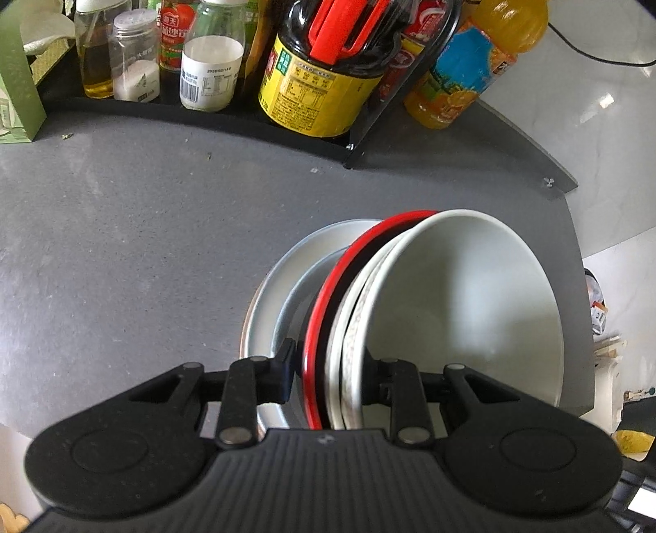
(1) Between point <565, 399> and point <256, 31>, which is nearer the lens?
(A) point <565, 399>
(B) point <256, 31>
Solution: B
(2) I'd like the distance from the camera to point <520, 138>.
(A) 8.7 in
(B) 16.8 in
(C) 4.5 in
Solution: B
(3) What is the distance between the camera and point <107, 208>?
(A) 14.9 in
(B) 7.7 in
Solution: B
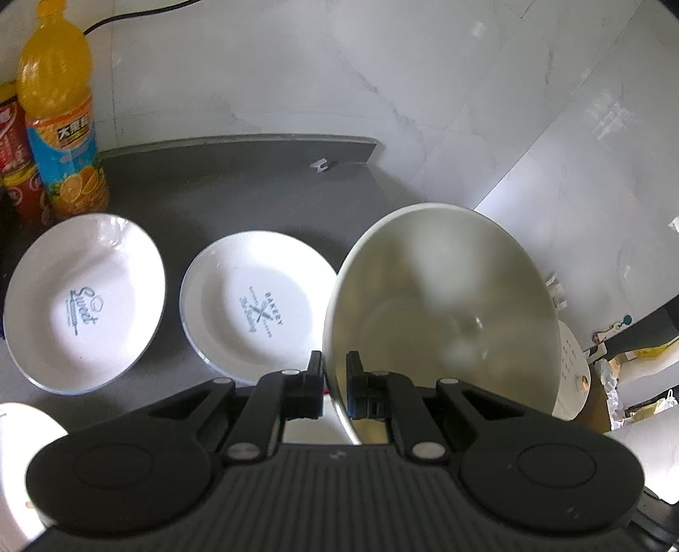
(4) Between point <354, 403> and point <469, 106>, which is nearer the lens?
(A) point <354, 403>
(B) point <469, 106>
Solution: A
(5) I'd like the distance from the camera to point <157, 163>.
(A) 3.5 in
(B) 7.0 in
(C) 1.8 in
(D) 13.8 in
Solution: D
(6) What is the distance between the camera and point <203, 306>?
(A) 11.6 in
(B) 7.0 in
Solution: A
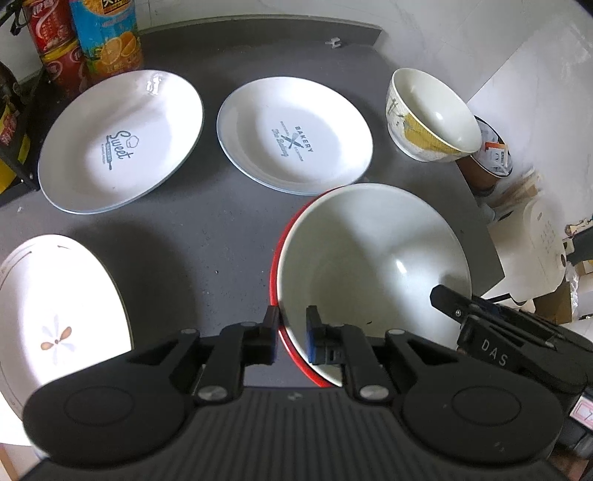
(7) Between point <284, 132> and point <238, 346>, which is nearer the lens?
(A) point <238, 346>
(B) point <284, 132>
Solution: A
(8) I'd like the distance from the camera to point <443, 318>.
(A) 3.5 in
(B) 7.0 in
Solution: B
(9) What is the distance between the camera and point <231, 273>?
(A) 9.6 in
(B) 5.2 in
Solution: A
